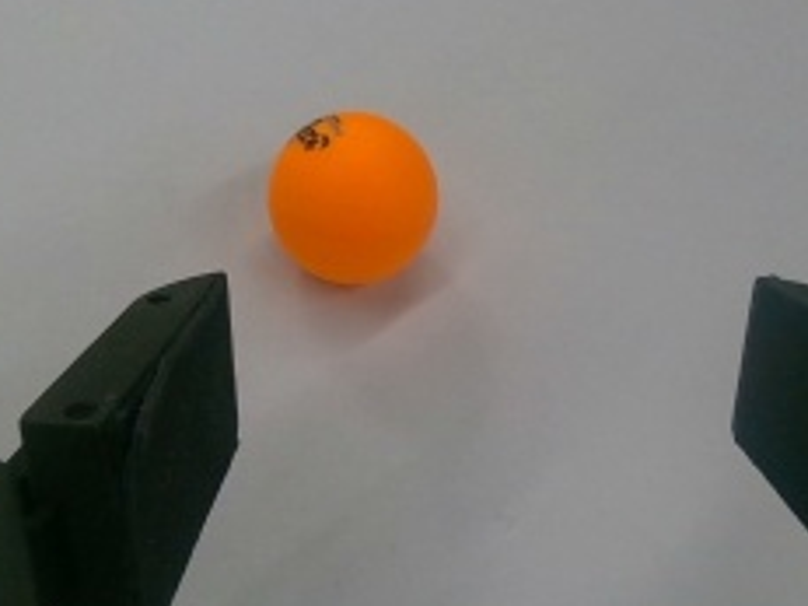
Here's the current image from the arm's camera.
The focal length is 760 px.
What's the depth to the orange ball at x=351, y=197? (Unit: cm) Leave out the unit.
16.6
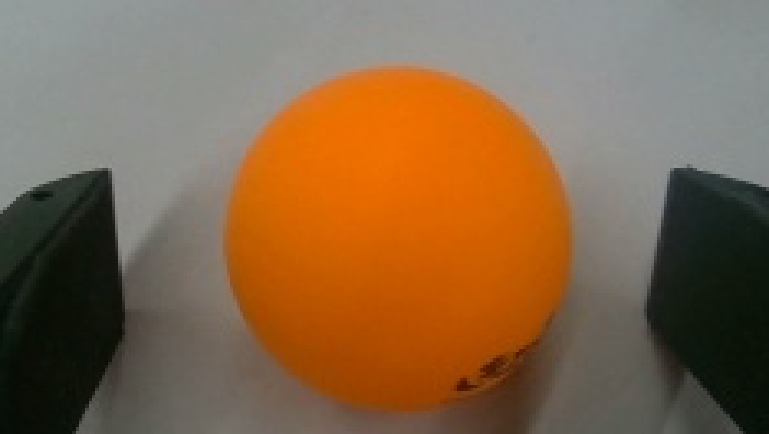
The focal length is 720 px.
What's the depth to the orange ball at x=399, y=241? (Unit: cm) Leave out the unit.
6.8
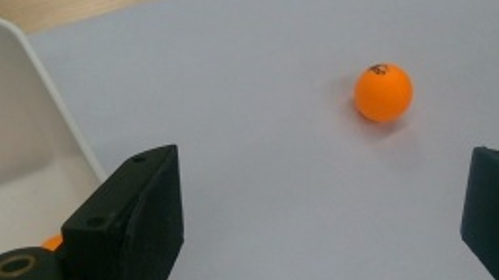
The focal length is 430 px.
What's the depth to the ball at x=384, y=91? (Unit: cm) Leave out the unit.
28.5
